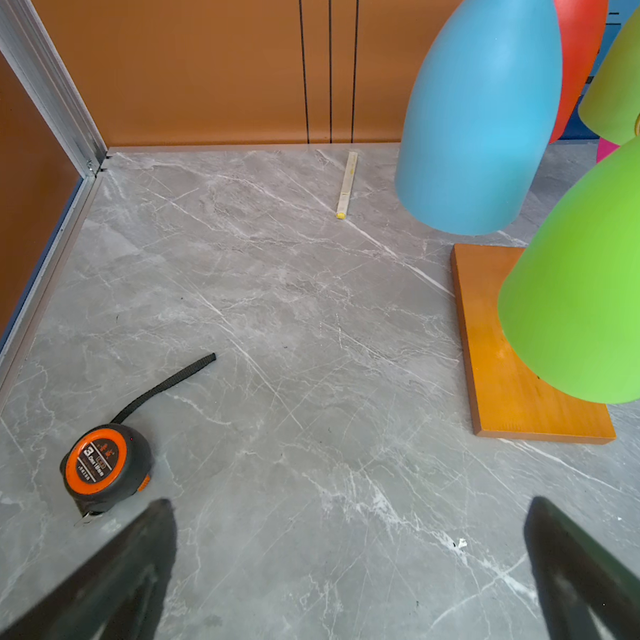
(1) From the wrist camera view, how far is the tape measure from the fingertips (mm)?
Solution: 265 millimetres.
